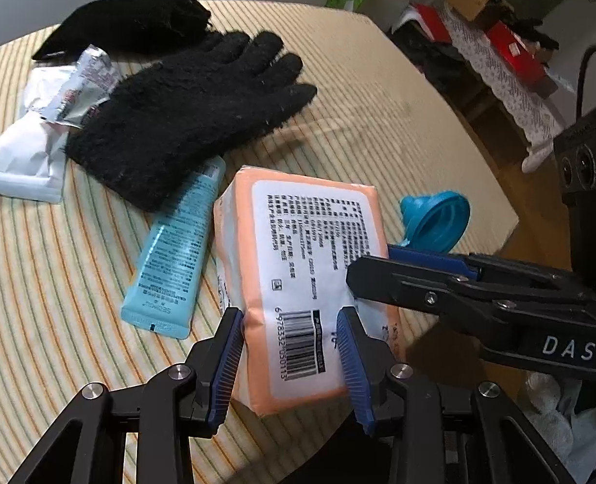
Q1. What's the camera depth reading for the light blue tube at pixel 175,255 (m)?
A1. 0.145

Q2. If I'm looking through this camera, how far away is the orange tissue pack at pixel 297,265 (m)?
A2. 0.125

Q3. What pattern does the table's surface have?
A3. Thin coloured stripes

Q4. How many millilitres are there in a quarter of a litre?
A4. 250 millilitres

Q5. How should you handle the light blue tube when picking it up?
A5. Grip it gently so that you don't squeeze out anything inside.

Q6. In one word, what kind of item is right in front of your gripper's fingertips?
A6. Pack

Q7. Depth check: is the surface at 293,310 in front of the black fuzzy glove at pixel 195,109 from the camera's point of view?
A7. Yep

